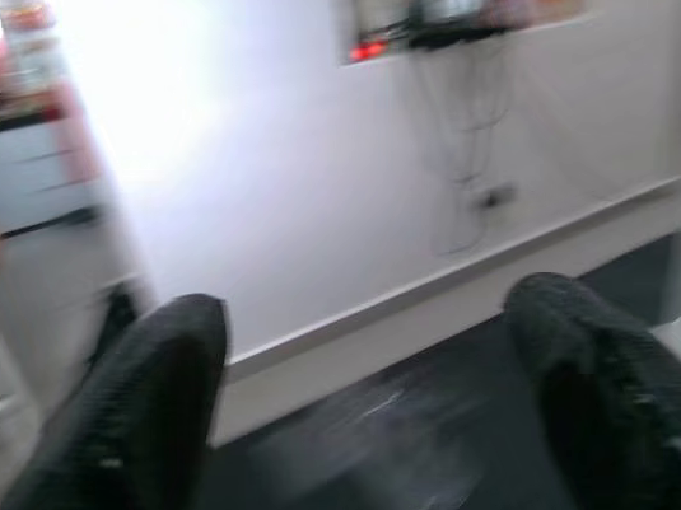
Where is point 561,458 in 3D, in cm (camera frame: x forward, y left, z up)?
(8.4, -3.5, -3.2)

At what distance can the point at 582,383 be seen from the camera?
7.7 cm

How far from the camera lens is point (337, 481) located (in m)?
0.299

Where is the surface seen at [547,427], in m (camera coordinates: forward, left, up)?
(0.089, -0.035, -0.029)

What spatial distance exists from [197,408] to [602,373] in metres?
0.061

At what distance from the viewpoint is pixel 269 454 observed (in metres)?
0.326

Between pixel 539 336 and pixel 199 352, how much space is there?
5.7 cm

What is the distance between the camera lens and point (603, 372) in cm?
7.3

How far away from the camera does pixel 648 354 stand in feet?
0.234

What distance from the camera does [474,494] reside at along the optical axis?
0.902 feet

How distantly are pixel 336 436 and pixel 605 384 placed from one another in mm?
277

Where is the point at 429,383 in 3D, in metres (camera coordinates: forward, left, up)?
(0.360, -0.060, -0.088)

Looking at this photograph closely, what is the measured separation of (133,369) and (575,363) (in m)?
0.064

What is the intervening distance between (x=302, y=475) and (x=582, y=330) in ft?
0.865

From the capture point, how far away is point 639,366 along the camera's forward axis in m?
0.069

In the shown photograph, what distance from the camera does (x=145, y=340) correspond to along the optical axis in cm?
7.8

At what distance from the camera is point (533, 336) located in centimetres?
9.2
